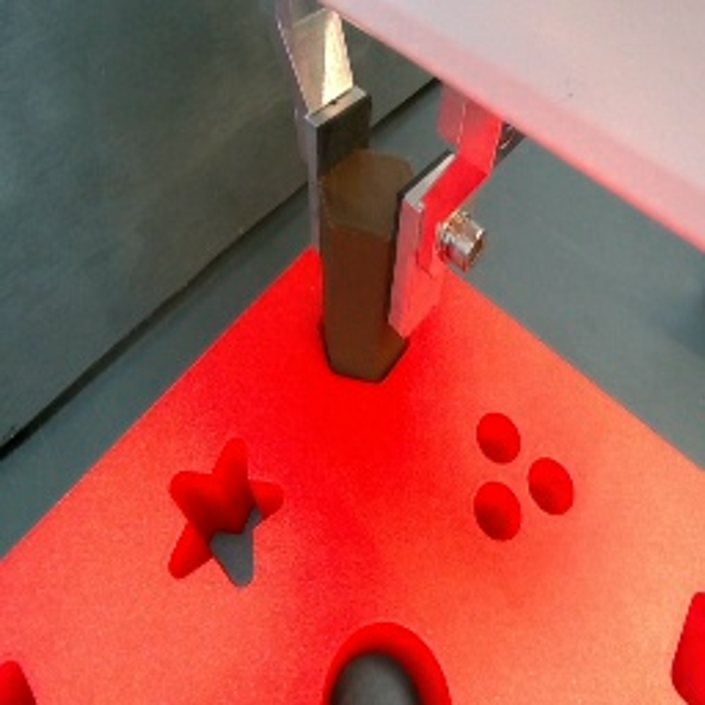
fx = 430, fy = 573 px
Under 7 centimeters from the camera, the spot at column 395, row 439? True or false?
False.
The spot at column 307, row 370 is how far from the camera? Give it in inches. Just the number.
6.4
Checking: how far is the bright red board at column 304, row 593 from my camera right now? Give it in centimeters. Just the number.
12.8
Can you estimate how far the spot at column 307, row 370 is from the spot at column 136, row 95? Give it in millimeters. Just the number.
148
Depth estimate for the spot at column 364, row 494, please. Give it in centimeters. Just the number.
14.1
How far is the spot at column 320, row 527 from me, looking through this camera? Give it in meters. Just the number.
0.136
